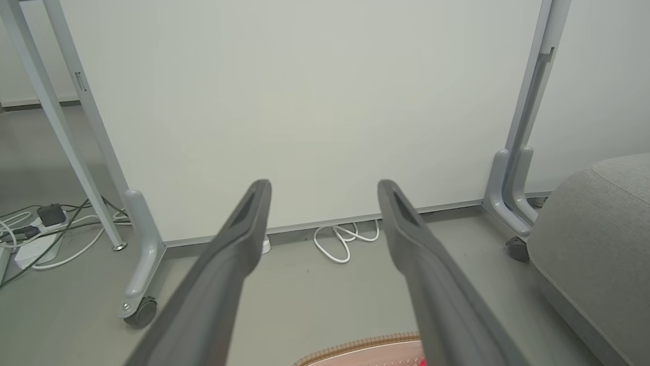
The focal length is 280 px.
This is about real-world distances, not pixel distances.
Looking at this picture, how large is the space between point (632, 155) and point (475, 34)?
384 millimetres

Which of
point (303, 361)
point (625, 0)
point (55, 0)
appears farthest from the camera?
point (625, 0)

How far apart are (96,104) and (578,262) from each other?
37.72 inches

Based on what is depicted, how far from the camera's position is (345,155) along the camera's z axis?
69.7 cm

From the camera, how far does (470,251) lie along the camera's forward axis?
76.9 cm

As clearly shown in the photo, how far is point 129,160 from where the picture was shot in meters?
0.630

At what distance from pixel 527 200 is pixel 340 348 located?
810mm

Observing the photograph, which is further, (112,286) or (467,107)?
(112,286)

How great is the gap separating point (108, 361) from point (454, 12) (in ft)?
3.324

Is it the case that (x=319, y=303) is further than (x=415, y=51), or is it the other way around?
(x=319, y=303)

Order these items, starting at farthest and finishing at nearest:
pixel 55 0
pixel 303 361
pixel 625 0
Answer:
pixel 625 0 → pixel 55 0 → pixel 303 361

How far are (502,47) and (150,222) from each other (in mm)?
943

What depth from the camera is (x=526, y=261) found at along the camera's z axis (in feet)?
2.373

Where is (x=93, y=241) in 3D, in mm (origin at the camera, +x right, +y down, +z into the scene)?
(-729, 185, 891)

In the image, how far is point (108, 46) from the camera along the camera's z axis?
20.14 inches

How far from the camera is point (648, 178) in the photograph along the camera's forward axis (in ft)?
1.322

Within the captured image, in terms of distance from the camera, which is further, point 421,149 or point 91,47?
point 421,149

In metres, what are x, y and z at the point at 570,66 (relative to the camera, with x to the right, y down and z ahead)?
(0.620, -0.292, 0.655)

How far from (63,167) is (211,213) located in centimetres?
117.0

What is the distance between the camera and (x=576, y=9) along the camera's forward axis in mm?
583

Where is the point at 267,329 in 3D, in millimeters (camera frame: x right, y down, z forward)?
(-122, 313, 617)

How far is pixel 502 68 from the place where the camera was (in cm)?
63.4

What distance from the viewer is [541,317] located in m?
0.597
